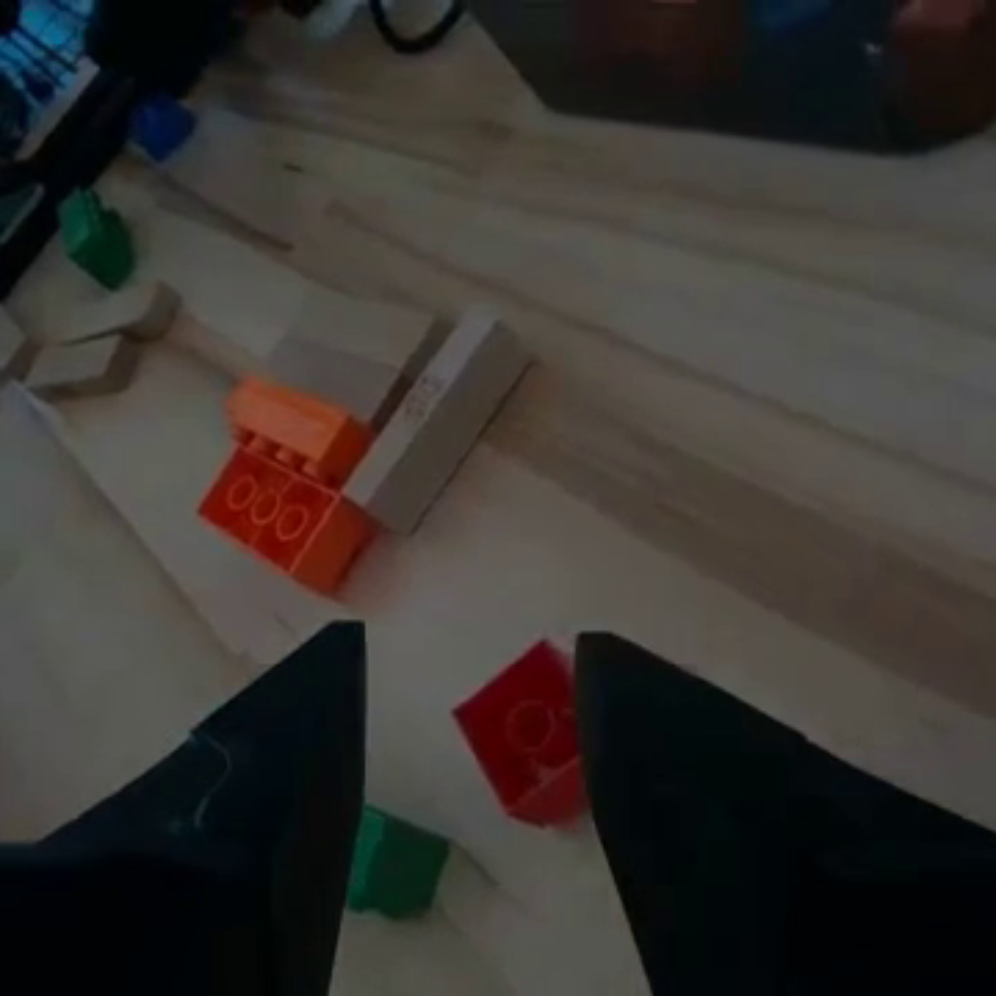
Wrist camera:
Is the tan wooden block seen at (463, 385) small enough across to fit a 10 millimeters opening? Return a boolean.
false

